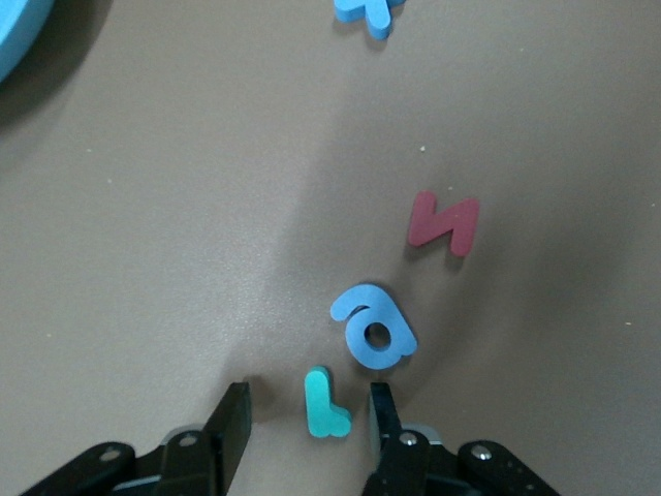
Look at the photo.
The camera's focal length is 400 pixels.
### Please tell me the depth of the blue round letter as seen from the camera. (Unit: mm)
158 mm

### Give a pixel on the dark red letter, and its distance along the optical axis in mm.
(444, 222), 154 mm

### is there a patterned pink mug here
No

